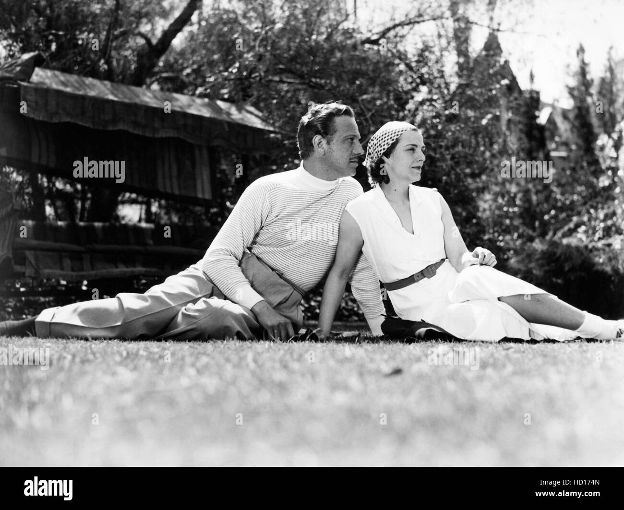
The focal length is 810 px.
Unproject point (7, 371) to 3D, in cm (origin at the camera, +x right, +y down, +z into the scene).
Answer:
(-147, 56, 390)

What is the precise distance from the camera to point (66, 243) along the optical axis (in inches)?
425

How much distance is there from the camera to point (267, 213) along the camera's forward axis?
5855 millimetres

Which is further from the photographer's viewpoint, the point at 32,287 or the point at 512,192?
the point at 512,192

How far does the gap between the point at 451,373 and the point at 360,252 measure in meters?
2.52

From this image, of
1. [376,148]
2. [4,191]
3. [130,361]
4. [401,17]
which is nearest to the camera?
[130,361]

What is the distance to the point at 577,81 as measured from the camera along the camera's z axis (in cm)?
1722

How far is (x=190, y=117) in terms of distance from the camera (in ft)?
35.4

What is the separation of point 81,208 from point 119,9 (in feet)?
10.8

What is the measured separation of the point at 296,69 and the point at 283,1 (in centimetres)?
124

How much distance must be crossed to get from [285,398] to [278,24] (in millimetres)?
9624

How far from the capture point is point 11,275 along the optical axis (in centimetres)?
1058

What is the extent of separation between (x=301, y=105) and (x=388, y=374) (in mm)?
8397

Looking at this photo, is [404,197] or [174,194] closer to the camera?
[404,197]

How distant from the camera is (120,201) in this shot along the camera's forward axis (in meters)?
13.2

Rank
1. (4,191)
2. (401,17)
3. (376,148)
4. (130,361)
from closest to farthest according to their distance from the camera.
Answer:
(130,361), (376,148), (4,191), (401,17)

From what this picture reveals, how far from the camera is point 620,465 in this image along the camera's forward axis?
2.76 m

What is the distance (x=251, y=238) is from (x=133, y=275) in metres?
5.54

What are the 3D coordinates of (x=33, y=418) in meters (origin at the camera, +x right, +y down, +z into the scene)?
(-1.00, 0.58, 2.89)

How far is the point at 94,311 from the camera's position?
5.43 m

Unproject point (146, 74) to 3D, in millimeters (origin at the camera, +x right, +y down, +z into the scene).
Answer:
(-2770, -3014, 13516)

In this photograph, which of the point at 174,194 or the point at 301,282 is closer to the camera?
the point at 301,282

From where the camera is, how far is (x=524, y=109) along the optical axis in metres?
16.0
